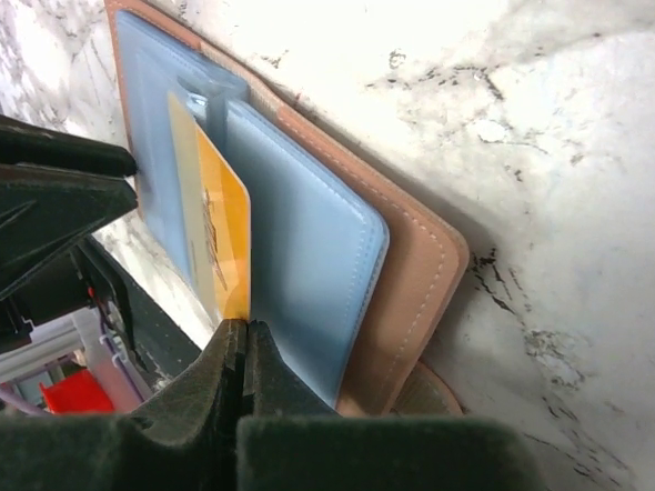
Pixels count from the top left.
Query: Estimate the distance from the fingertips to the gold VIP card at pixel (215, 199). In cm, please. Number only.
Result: 4.1
